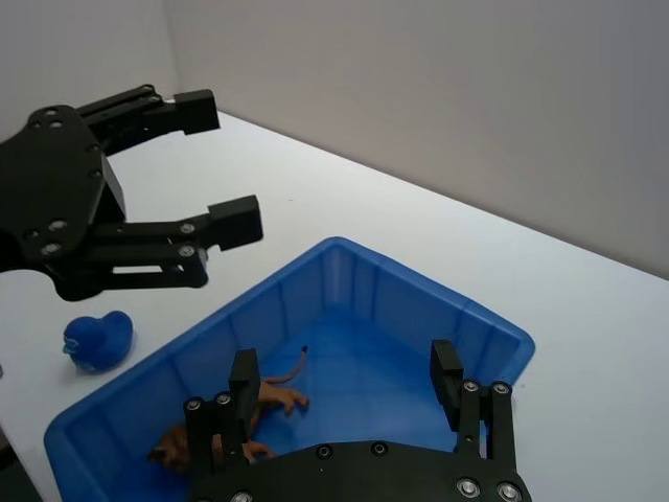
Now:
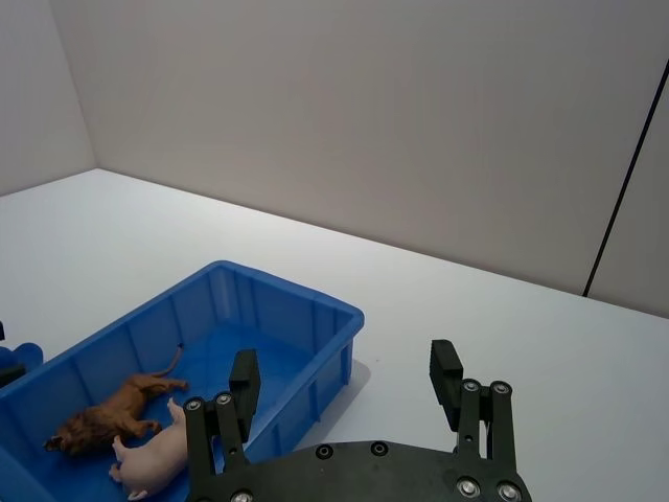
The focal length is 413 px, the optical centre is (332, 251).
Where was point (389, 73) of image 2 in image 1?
out of view
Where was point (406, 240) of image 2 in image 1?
[547, 220]
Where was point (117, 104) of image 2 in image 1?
[208, 28]
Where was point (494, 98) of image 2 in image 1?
out of view
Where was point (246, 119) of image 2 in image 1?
[359, 53]
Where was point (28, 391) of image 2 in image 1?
[123, 397]
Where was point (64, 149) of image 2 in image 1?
[150, 78]
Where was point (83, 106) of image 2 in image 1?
[170, 29]
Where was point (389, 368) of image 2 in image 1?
[542, 400]
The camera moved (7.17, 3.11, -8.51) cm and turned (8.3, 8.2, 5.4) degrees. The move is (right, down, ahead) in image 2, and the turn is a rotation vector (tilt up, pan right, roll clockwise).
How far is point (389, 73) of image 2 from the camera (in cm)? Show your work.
In image 1: out of view, so can't triangulate
Depth ≈ 49.9 cm
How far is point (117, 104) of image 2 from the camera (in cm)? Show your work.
In image 1: (208, 28)
Lens distortion: small
Without the rotation = (208, 28) rotated by (-8.3, -8.2, -5.4) degrees = (133, 105)
Shift in x = 133 - 117 = 16 px
Pixels from centre = 133 - 332 = -199 px
Depth = (focal length * move right - pixels from centre * move ahead) / shift = (413 * 7.17 - (-199) * (-8.51)) / 16 = (2961.21 - 1693.49) / 16 = 1267.72 / 16 = 79.2 cm
